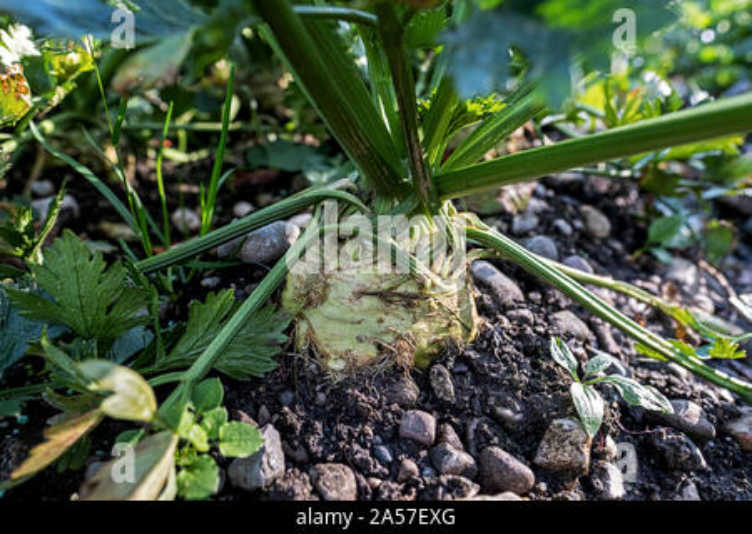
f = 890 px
what depth is the surface at column 345, row 209 at
Options: 48.7 cm | 105.3 cm | 227.6 cm
48.7 cm
depth of the green leaf at column 82, row 292
Options: 44.8 cm | 69.6 cm
44.8 cm
What distance is there between the pebble at column 687, row 419 and the surface at column 458, row 304?
Options: 26.6 cm | 14.6 cm
14.6 cm
At what distance from the camera does the pebble at column 687, row 419 appear?
Options: 24.2 cm | 50.1 cm
50.1 cm
Distance of the green stalk at column 244, row 227 from camera < 40 cm?
Options: No | Yes
No
